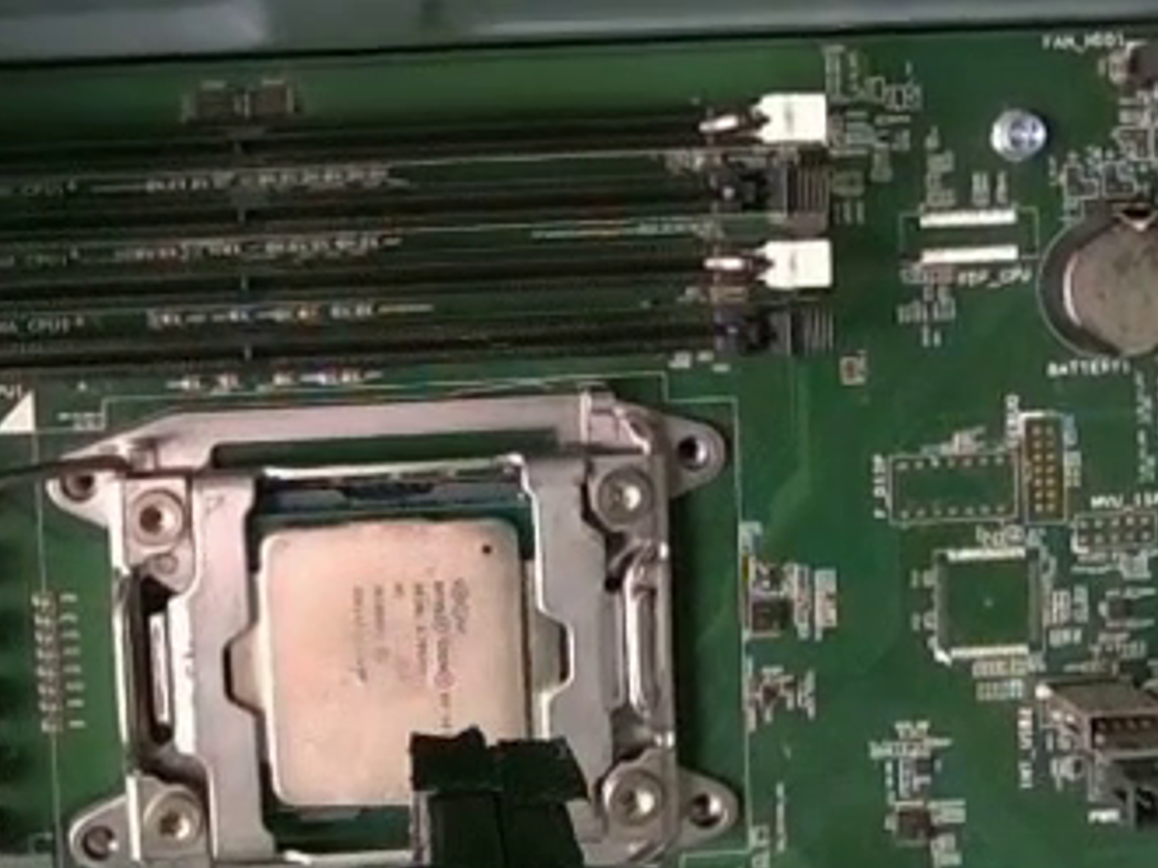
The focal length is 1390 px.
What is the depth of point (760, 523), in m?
0.213
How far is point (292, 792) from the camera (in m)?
0.206
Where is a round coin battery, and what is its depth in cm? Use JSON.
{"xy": [1114, 281], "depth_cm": 20.7}
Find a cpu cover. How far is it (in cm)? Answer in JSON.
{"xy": [162, 614], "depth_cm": 20.7}
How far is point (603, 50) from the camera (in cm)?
20.2
